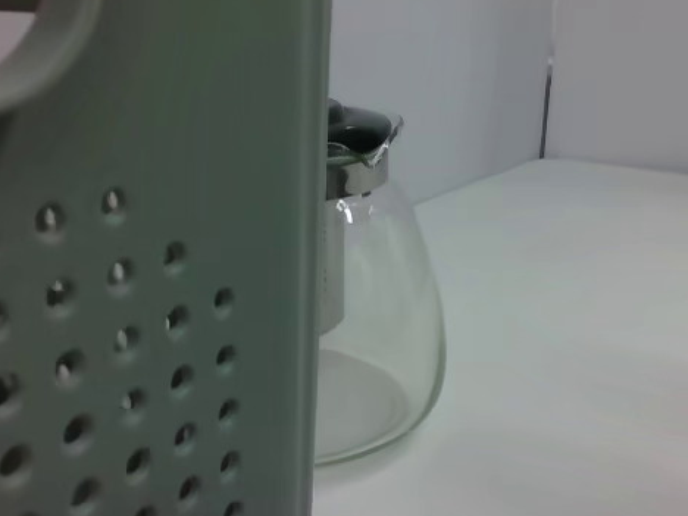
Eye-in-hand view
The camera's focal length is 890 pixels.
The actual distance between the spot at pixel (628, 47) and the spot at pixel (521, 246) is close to 262 millimeters.
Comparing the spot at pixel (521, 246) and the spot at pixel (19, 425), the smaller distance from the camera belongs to the spot at pixel (19, 425).
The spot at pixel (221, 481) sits 152 millimeters from the camera.
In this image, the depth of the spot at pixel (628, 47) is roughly 740 millimeters.
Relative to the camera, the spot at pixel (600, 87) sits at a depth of 761 millimeters.
